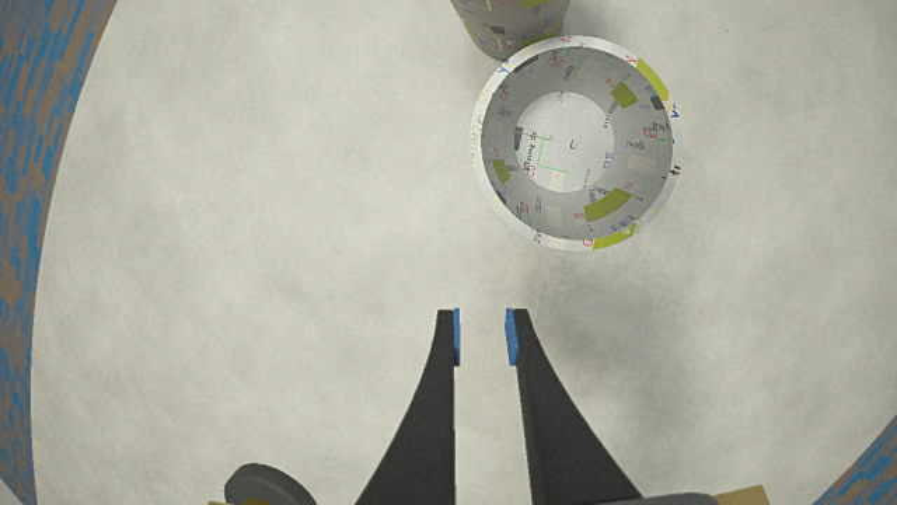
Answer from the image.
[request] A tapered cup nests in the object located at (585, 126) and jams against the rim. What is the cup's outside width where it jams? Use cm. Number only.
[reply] 7.9
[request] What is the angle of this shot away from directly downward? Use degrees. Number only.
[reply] 17
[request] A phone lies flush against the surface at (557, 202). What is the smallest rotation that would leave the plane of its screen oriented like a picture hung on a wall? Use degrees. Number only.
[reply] 18
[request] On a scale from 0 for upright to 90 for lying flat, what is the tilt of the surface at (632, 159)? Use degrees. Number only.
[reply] 15
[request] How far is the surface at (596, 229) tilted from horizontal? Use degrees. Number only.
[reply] 87
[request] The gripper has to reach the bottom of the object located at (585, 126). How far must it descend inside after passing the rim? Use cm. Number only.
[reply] 6.8
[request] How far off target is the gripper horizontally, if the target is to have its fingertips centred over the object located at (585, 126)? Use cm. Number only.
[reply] 5.9
